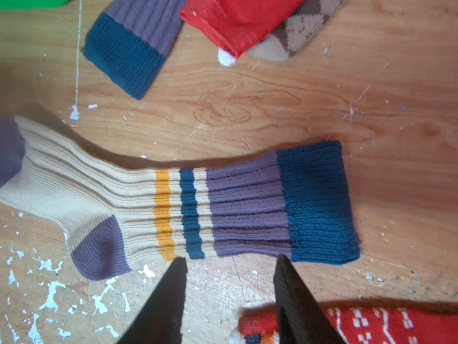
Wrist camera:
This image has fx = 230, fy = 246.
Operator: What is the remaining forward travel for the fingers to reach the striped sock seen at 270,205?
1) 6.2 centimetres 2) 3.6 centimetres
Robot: 1
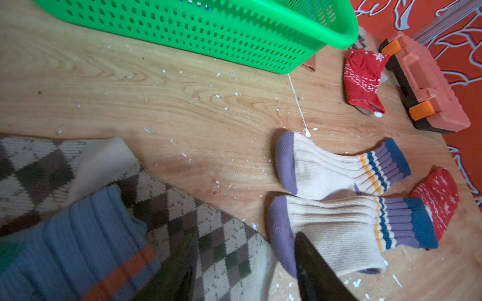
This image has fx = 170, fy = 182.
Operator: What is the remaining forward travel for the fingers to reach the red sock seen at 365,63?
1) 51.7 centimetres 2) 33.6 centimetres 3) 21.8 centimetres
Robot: 2
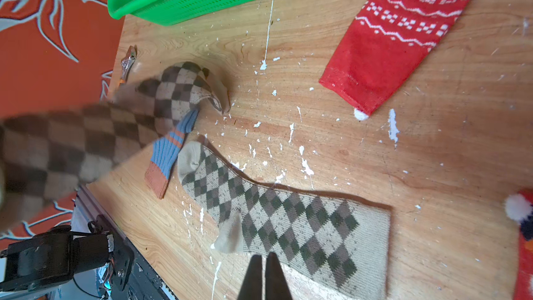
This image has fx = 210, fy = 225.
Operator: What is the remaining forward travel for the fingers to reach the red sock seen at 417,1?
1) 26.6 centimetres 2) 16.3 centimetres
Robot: 2
